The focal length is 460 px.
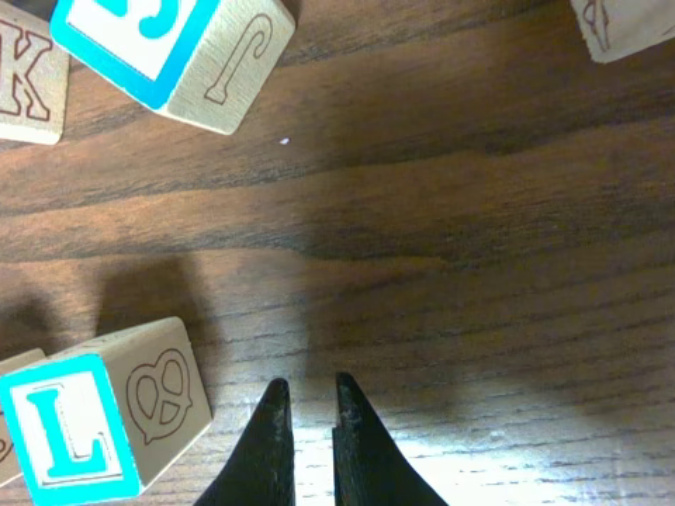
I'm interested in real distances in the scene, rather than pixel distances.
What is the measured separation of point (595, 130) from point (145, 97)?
0.278 ft

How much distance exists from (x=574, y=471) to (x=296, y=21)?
114 mm

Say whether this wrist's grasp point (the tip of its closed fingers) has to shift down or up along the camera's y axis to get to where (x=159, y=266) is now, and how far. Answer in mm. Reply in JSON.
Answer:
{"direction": "up", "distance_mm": 31}

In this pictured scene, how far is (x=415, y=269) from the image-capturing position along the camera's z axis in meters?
0.102

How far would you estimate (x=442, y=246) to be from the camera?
0.100 m

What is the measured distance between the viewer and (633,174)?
9.1cm

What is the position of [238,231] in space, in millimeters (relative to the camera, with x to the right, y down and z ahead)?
(-24, -5, 109)

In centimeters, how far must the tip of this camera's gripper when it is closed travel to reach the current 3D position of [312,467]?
2.5

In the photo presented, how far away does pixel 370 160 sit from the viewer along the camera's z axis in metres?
0.101

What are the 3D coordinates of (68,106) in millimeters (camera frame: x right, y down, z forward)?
(-72, -39, 116)

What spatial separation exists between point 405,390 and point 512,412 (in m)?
0.023

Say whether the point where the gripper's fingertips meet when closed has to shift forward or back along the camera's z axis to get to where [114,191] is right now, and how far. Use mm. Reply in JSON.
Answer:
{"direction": "forward", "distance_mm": 21}

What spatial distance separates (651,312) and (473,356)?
0.113ft

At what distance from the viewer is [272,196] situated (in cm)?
10.7

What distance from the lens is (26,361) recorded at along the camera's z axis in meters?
0.121

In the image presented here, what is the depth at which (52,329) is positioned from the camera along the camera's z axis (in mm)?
124

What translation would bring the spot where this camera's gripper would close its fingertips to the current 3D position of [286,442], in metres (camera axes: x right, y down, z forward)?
(0.000, -0.004, -0.021)

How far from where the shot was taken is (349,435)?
0.232ft

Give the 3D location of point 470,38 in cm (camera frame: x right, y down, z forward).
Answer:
(2.7, -4.4, 9.5)

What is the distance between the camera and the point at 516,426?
0.101 meters

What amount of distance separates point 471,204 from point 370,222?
0.022m

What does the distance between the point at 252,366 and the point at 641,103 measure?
0.099m
